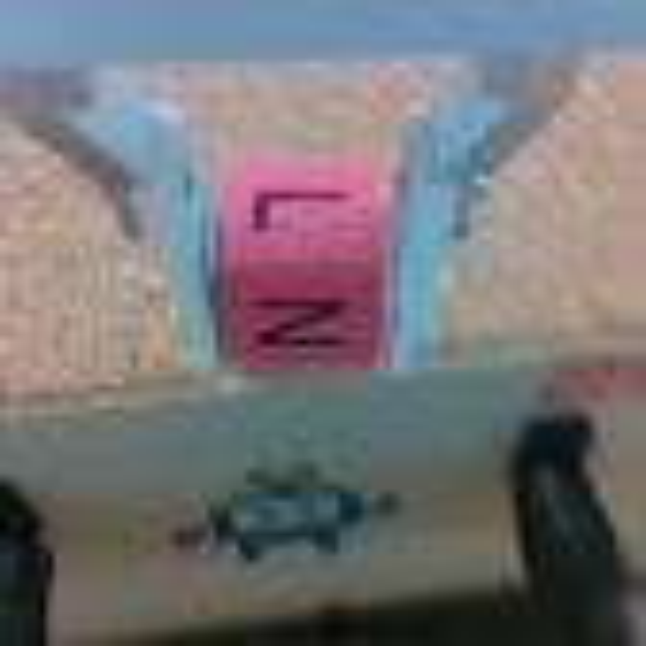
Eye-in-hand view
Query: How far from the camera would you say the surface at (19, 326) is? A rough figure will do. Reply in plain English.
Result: Seen from the camera, the surface at (19, 326) lies at a depth of 10 inches.
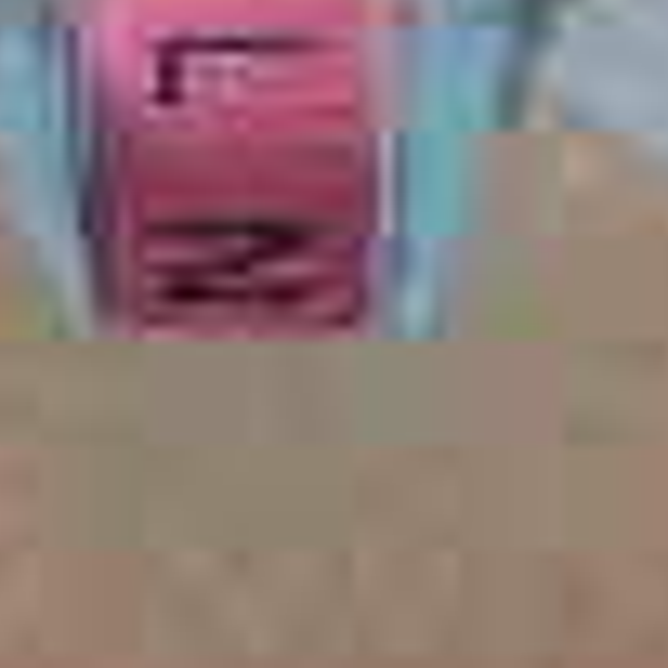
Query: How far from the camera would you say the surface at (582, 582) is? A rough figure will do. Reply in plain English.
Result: Seen from the camera, the surface at (582, 582) lies at a depth of 16 inches.
